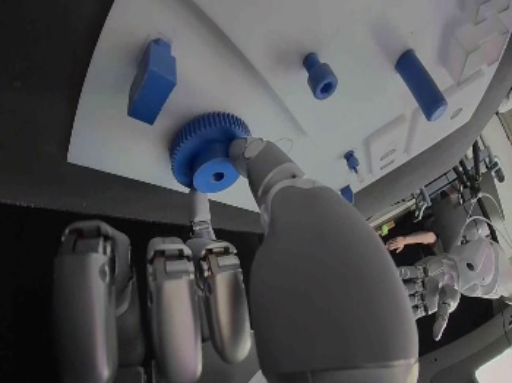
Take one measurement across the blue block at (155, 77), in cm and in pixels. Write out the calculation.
Real size ≈ 3.1 cm
Edges: (142, 120), (167, 41)
Size in the image = √((167 - 142)² + (120 - 41)²) = 83 px
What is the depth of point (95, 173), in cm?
12.2
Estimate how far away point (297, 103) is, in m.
0.111
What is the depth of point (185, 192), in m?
0.180
